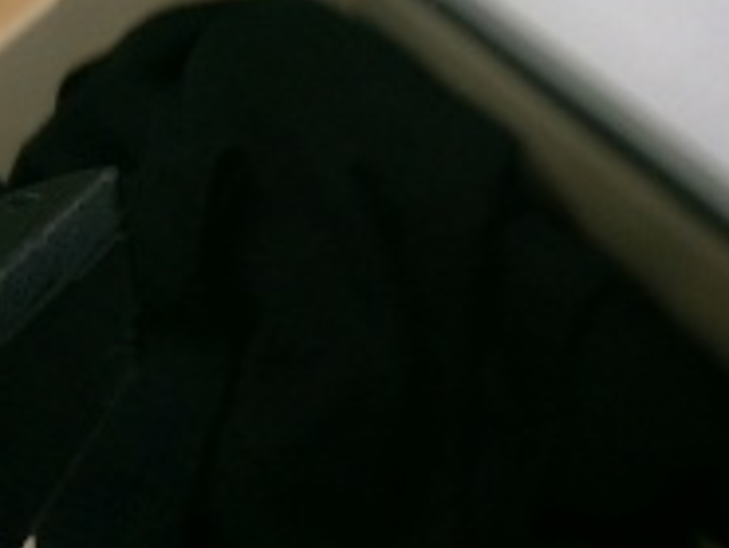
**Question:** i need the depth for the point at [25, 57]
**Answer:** 26.2 centimeters

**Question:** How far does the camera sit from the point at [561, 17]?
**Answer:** 25.7 centimeters

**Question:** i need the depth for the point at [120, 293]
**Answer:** 9.2 centimeters

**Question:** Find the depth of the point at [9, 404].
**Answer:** 7.5 centimeters

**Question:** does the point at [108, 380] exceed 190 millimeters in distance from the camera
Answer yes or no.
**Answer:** no

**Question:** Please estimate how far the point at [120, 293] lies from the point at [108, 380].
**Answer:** 0.9 centimeters

